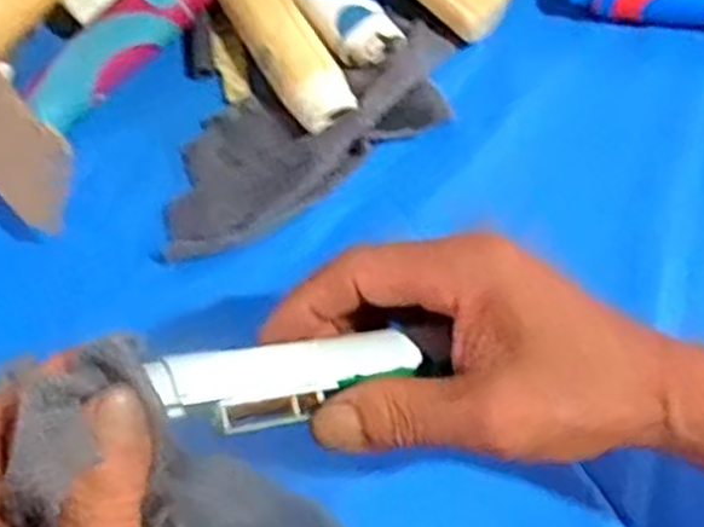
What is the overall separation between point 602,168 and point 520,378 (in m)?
0.211

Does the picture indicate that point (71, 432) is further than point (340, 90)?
No

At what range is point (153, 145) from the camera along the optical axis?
1.523ft

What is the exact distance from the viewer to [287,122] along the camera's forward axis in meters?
0.460

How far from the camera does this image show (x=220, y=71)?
482 mm

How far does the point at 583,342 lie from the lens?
0.883 feet

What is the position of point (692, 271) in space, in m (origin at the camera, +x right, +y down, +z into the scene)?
(0.172, 0.004, 0.410)

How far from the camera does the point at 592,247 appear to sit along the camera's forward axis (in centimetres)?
42.5

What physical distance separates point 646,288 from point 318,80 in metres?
0.196

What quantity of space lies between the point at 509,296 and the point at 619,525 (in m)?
0.160

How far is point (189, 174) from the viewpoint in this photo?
18.14 inches

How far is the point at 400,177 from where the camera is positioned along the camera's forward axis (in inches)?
17.39

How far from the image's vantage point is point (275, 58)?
1.469 feet

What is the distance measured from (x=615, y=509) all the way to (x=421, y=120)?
8.68 inches

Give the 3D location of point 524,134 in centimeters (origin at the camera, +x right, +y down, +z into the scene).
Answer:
(9.4, -6.8, 45.1)

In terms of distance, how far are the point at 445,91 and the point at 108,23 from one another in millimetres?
193

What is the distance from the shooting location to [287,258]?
444 mm

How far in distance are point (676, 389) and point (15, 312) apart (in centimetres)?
33.9

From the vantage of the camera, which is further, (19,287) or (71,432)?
(19,287)

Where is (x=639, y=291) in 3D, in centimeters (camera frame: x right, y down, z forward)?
(14.6, 1.5, 41.2)

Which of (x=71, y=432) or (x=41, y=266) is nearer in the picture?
(x=71, y=432)
